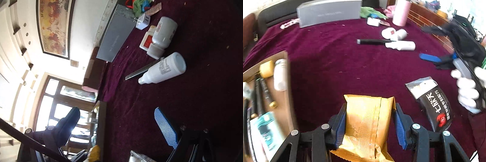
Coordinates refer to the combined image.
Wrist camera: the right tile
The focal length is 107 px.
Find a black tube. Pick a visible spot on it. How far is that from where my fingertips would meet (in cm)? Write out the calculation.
Where the fingertips would meet: at (369, 106), depth ≈ 13.1 cm
Black tube: at (373, 41), depth ≈ 31.4 cm
Ahead = object depth - fingertip depth = 31.4 - 13.1 = 18.3 cm
Right of the fingertips ≈ 1.0 cm
Down from the fingertips ≈ -14.8 cm
Straight-line distance = √(ahead² + right² + down²) = √(18.3² + 1.0² + (-14.8)²) = 23.6 cm
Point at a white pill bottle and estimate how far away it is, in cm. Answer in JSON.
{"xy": [400, 34], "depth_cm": 34.0}
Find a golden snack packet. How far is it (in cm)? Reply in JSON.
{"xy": [367, 127], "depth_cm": 9.3}
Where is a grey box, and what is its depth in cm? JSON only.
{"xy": [329, 11], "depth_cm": 36.5}
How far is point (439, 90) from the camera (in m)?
0.180
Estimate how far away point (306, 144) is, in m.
0.061
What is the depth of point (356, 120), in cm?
9.7
